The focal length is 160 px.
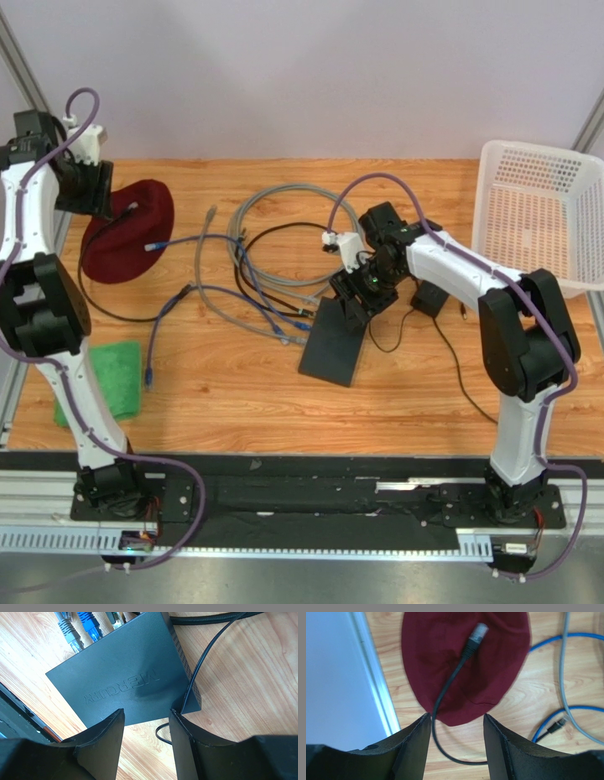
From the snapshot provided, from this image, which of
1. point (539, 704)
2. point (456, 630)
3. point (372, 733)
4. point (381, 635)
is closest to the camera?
point (456, 630)

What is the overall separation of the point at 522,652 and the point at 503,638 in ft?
0.090

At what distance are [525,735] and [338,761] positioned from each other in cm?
32.3

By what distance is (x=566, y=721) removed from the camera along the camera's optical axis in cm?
29.8

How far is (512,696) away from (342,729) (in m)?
0.331

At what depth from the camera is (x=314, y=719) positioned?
311mm

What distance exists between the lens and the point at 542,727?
29.8cm

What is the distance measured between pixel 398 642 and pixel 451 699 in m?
0.127

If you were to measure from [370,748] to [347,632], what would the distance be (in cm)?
26.9

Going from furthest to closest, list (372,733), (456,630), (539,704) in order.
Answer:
(372,733)
(539,704)
(456,630)

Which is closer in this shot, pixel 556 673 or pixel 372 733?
pixel 556 673

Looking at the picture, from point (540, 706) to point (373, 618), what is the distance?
321 millimetres

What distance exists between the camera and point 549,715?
29.5cm

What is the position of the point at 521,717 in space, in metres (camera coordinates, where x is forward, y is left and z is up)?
(0.298, -0.124, -0.039)

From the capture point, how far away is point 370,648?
10.55 inches

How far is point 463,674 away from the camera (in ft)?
0.752

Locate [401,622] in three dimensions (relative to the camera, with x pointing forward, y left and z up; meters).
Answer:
(0.255, 0.085, 0.115)

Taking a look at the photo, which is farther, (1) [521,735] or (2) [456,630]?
(1) [521,735]

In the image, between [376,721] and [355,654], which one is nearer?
[355,654]

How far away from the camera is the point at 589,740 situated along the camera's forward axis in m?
0.308

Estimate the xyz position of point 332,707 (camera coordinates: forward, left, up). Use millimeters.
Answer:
(303, 229, -21)

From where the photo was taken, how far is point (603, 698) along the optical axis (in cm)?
28.3

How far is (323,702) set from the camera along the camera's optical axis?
301 millimetres
